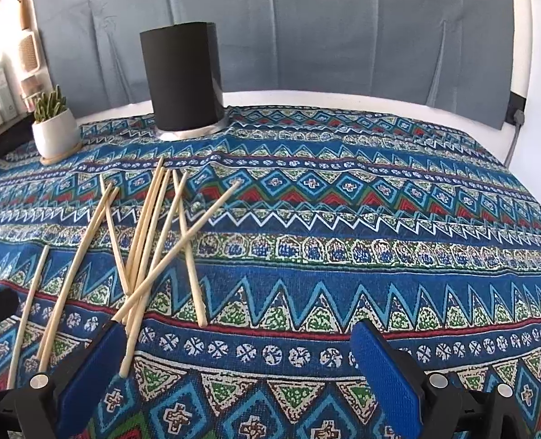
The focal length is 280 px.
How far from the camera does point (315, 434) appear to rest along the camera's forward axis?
3.92 inches

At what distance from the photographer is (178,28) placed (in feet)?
0.899

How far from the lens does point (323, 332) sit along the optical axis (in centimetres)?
14.5

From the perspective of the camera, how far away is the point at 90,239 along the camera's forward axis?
20.0 cm

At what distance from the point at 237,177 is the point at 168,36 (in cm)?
21.0

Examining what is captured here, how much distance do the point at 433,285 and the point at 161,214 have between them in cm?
22.4

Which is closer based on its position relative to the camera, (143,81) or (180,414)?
(180,414)

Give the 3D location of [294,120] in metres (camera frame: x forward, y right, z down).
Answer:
(0.418, 0.040, -0.155)

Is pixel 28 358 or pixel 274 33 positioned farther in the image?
pixel 274 33

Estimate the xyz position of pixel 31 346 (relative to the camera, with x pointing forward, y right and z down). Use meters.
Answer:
(0.119, -0.157, 0.082)

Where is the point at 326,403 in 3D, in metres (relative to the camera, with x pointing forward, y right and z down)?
(0.113, 0.030, 0.088)

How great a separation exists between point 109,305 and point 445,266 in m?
0.244

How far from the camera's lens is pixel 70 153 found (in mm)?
358

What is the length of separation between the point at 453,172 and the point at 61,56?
2.763 feet

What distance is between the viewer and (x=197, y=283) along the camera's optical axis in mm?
162

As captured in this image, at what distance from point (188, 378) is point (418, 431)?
0.113 m

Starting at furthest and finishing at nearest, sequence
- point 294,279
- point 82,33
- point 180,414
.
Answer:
point 82,33 > point 294,279 > point 180,414

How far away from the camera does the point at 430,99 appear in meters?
0.520

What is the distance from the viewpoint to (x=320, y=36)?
0.465m

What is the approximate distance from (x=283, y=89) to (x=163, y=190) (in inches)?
16.14

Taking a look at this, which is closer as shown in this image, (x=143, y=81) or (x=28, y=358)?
(x=28, y=358)

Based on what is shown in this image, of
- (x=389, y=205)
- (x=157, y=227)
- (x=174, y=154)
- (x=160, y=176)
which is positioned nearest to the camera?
(x=157, y=227)

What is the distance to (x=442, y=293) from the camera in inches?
6.45
